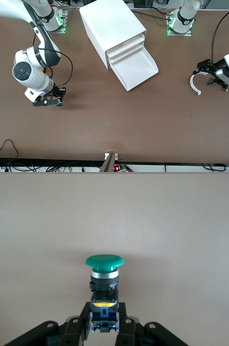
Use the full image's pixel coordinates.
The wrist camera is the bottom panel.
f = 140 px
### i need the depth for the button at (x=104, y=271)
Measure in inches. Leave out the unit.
6

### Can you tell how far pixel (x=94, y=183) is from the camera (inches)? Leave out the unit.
12

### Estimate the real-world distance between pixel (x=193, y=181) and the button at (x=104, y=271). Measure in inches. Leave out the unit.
12

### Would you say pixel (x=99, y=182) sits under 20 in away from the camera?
Yes

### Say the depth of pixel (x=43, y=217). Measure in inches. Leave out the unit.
13

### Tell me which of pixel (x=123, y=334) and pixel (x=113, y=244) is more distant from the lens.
pixel (x=113, y=244)

